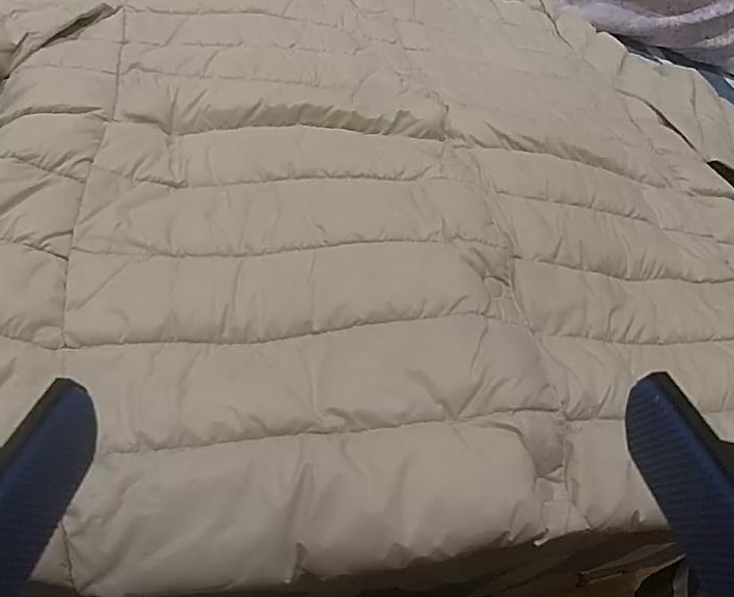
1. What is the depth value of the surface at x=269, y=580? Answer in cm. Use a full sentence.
The estimated depth of the surface at x=269, y=580 from the camera is 20.9cm.
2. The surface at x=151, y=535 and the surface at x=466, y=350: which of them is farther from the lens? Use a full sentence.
Between the surface at x=466, y=350 and the surface at x=151, y=535, the one that lies farther from the camera is the surface at x=466, y=350.
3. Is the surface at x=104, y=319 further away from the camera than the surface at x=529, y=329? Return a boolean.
False
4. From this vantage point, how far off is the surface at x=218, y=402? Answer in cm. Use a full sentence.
The camera sees the surface at x=218, y=402 at a depth of 23.2cm.
